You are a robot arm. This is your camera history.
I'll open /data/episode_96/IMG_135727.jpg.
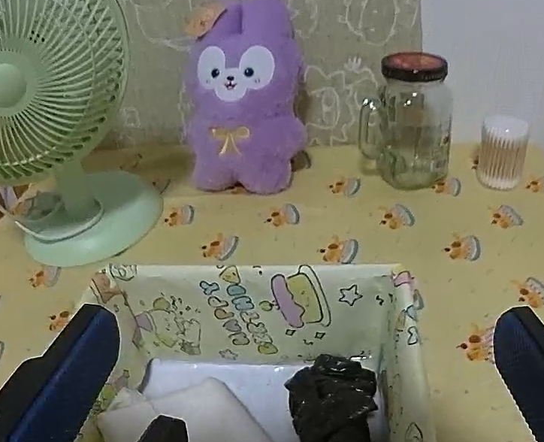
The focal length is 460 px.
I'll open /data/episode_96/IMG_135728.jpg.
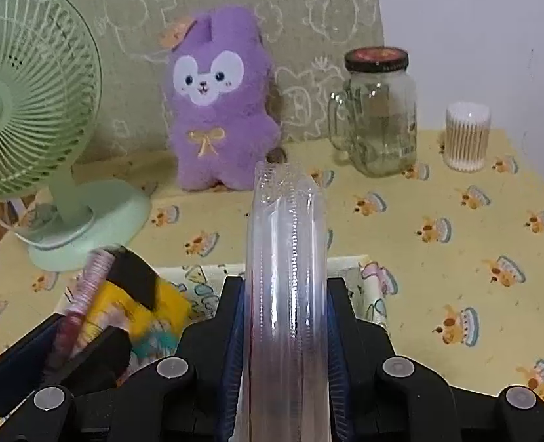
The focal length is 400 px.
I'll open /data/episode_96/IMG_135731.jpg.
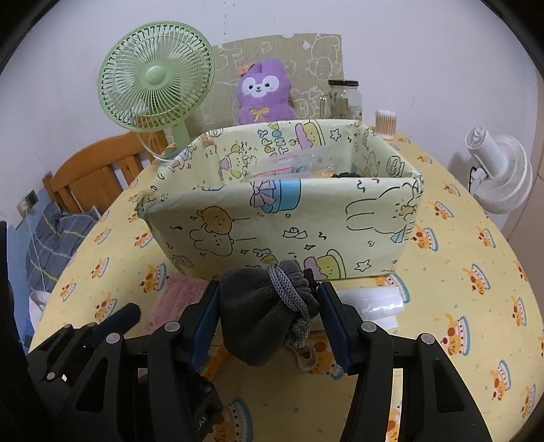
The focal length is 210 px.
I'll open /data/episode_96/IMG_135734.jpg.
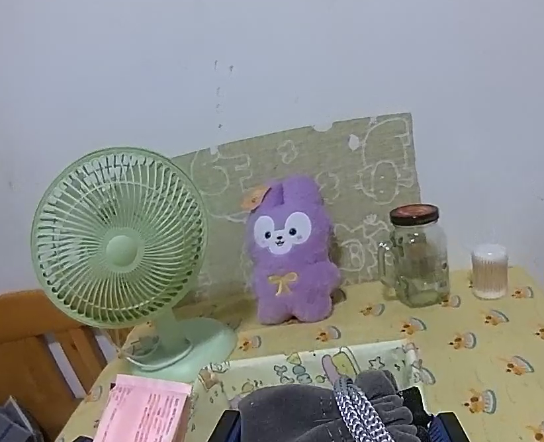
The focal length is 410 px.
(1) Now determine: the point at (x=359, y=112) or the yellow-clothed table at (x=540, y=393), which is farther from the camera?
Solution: point at (x=359, y=112)
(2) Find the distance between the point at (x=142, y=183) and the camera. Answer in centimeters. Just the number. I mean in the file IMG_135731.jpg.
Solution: 40.2
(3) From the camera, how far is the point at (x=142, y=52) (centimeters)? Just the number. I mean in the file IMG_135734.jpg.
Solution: 65.1
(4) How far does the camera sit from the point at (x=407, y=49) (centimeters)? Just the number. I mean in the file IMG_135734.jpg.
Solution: 58.4
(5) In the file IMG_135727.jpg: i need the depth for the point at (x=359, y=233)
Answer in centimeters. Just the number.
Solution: 45.3
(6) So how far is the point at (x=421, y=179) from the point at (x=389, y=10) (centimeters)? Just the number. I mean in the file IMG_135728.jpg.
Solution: 22.1
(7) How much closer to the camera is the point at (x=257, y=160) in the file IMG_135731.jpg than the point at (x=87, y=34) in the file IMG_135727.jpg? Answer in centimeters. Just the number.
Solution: 8.1
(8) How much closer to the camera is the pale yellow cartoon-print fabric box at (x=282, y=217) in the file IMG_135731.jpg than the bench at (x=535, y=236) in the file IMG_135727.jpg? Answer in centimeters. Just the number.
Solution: 28.4
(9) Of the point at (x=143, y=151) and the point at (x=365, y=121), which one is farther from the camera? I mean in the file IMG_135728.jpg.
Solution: point at (x=143, y=151)
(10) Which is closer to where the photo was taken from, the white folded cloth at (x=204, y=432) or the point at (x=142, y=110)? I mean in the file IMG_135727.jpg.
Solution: white folded cloth at (x=204, y=432)
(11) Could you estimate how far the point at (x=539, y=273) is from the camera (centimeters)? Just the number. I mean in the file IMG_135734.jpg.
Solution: 62.7
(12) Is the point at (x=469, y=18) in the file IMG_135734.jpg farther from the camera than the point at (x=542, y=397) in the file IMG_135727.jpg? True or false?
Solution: true
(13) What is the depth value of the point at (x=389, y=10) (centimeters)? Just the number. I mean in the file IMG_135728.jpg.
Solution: 45.1
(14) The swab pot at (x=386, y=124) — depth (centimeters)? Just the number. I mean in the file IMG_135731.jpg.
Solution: 39.9
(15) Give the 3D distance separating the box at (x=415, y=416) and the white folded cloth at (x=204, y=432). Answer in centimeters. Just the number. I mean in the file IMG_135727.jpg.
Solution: 12.9
